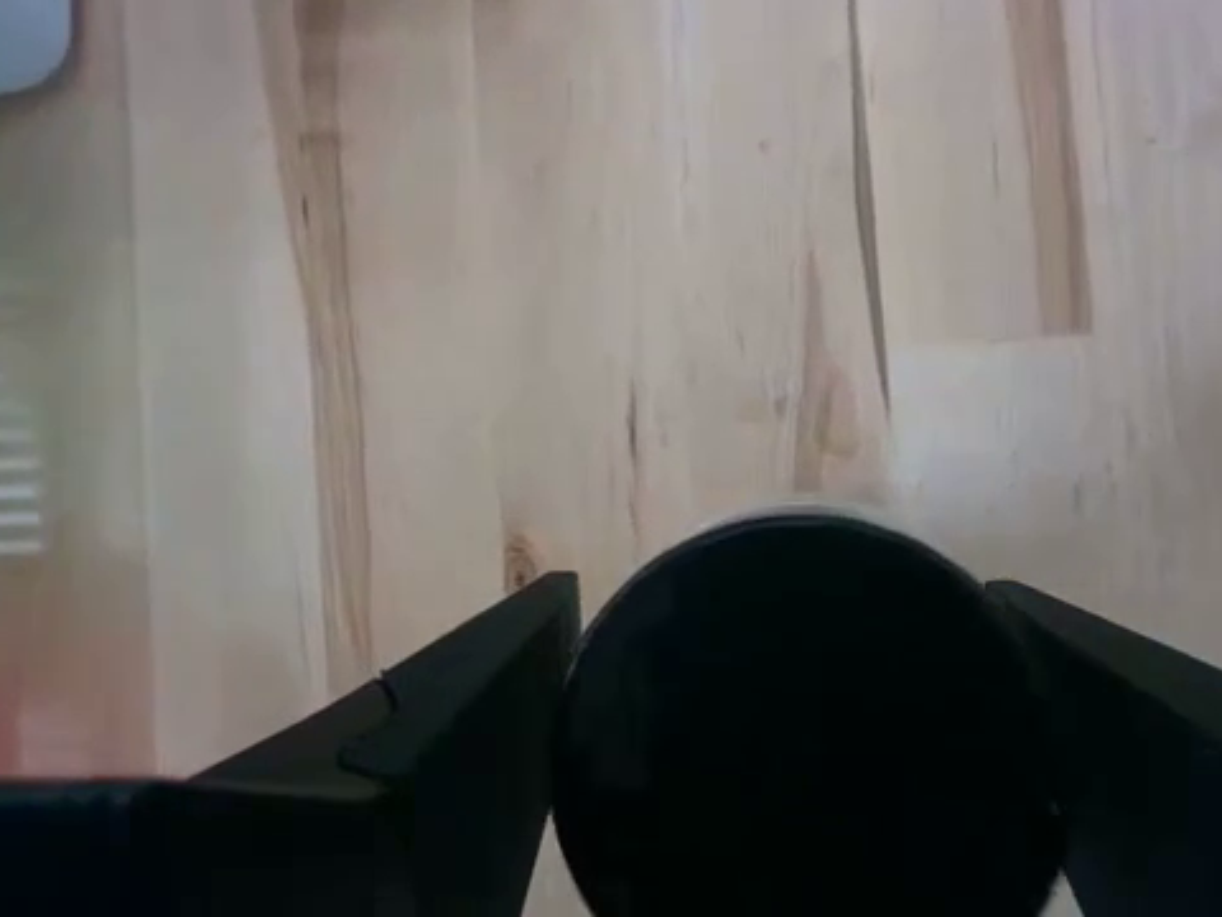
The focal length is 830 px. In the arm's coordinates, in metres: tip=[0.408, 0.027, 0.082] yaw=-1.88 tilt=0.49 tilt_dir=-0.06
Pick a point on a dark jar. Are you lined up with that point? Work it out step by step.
Dark jar: pixel (803, 701)
Going straight down, the gripper lands at: (783, 610)
Offset right in the image ≈ 0.003 m
Offset up in the image ≈ -0.005 m
Image right, in the arm's axes = (cos(yaw), sin(yaw)) = (cos(-1.88), sin(-1.88)) = (-0.304, -0.953)
Image up, in the arm's axes = (-sin(yaw), cos(yaw)) = (0.953, -0.304)
Move = offset right · image right + offset up · image up = 0.003 · (-0.304, -0.953) + (-0.005) · (0.953, -0.304) = (-0.006, -0.001) m
New position = tip + move = (0.408, 0.027) + (-0.006, -0.001) = (0.402, 0.026) m
Distance to move = √((-0.006)² + (-0.001)²) = 0.006 m
Lined up (within 0.02 m)? 0.006 < 0.02, so yes
